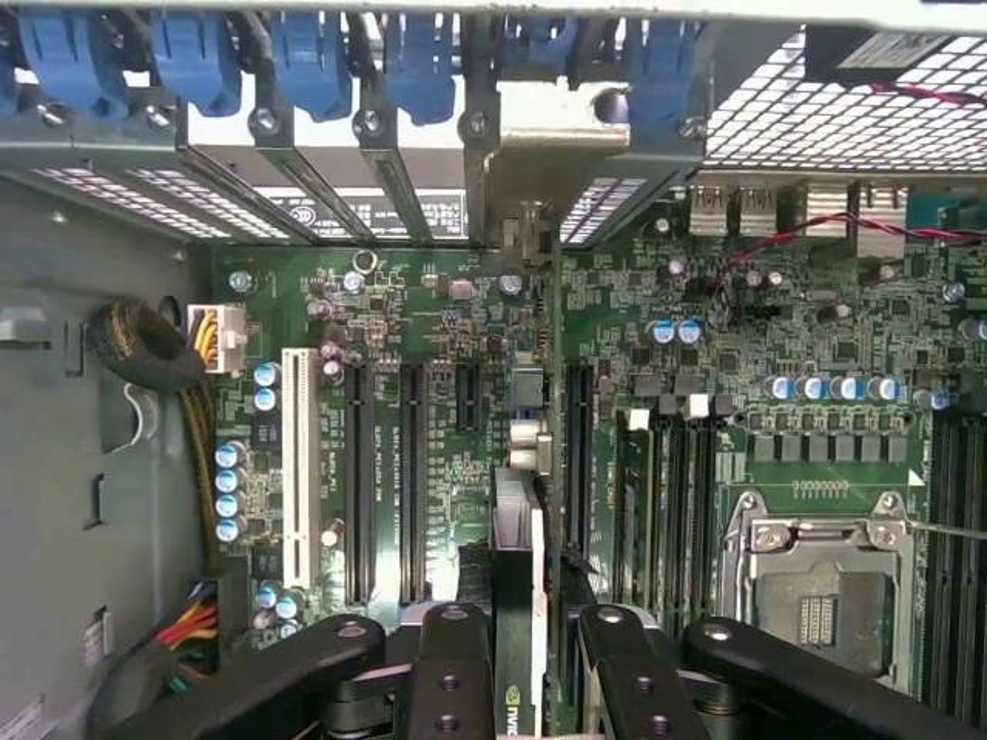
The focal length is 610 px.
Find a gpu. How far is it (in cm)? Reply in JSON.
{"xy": [520, 603], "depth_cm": 12.7}
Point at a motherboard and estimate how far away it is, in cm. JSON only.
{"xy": [403, 324], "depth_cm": 22.6}
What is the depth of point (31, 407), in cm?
14.4
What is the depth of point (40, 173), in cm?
13.1
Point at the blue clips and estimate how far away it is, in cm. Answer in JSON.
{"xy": [418, 63], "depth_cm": 10.4}
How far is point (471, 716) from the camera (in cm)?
7.5
